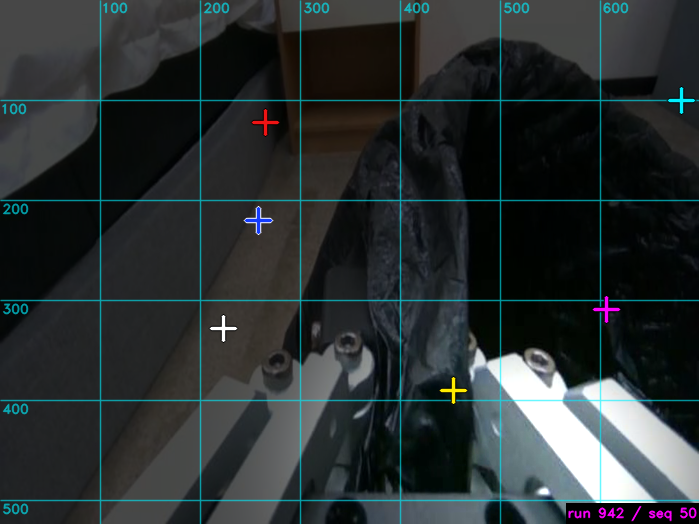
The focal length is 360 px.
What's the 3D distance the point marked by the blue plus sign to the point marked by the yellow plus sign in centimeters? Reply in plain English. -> The vector from the point marked by the blue plus sign to the point marked by the yellow plus sign has a length of 83.9 cm.
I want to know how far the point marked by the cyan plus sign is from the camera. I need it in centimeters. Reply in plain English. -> The distance from the camera to the point marked by the cyan plus sign is 107.4 cm.
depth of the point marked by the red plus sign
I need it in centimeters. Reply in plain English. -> The picture puts the point marked by the red plus sign at a depth of 105.3 cm.
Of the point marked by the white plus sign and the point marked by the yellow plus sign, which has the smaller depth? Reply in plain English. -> Of the point marked by the white plus sign and the point marked by the yellow plus sign, the lower depth value goes to the point marked by the yellow plus sign.
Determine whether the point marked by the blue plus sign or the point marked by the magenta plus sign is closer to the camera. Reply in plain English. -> Comparing how far the point marked by the blue plus sign and the point marked by the magenta plus sign are from the camera, the nearer is the point marked by the magenta plus sign.
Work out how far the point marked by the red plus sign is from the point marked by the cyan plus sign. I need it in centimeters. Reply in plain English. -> Measured point to point, the point marked by the red plus sign and the point marked by the cyan plus sign are 127.1 cm apart.
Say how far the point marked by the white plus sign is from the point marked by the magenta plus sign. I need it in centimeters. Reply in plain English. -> Taking depth into account, the point marked by the white plus sign and the point marked by the magenta plus sign are 57.3 cm apart.
